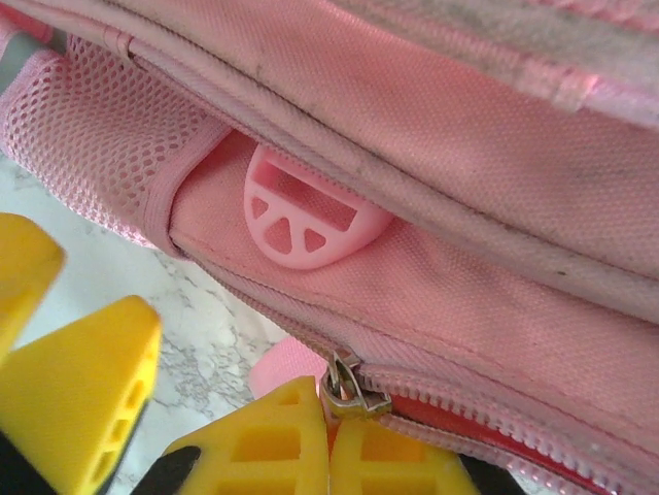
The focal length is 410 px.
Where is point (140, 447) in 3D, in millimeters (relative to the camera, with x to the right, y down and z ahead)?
(-107, 111, 228)

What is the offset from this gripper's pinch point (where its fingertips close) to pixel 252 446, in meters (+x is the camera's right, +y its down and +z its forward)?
(-0.014, -0.002, -0.022)

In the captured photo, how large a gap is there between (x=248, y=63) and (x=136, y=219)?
5.2 cm

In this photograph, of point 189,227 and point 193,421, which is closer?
point 189,227

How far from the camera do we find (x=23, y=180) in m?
0.269

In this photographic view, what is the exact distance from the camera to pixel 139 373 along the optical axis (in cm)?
13.6

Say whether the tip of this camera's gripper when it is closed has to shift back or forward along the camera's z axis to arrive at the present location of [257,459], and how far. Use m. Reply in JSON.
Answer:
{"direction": "back", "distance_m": 0.022}

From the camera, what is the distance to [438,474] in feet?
0.190

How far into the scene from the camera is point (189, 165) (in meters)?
0.099

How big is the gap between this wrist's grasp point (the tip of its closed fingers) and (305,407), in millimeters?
16

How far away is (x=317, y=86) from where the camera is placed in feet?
0.234

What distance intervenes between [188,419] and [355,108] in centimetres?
19.0

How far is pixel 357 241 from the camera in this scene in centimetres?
7.8

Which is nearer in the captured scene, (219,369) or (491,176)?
(491,176)

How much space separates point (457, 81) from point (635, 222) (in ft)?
0.109

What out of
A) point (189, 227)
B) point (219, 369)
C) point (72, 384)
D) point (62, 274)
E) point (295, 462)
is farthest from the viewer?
point (62, 274)

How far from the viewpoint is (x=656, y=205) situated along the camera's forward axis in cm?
5.6

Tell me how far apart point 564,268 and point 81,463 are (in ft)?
0.465

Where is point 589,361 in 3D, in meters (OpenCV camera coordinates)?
(0.039, 0.016, 0.059)

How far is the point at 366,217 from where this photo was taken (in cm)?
7.6

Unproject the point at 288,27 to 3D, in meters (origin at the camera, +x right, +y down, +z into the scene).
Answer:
(-0.007, -0.040, 0.073)

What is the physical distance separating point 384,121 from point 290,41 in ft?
0.077

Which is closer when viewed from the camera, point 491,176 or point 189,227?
point 491,176

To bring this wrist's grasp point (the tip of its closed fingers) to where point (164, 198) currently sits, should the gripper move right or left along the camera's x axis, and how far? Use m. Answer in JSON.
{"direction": "left", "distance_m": 0.041}

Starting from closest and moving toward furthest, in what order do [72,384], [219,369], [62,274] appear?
[72,384] < [219,369] < [62,274]

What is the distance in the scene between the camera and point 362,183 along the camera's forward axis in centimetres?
7.1

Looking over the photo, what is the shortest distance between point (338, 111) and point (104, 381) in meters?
0.118
